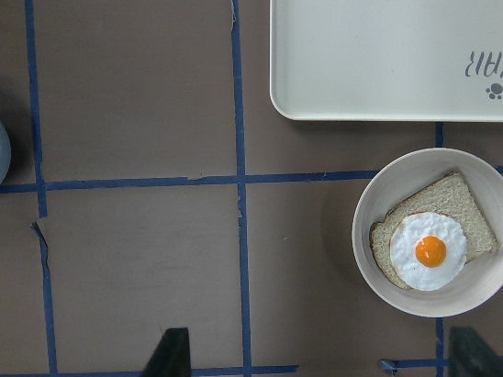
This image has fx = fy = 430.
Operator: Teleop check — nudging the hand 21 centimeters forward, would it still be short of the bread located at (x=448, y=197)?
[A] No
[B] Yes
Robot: [B]
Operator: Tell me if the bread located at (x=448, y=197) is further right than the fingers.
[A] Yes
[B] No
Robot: [A]
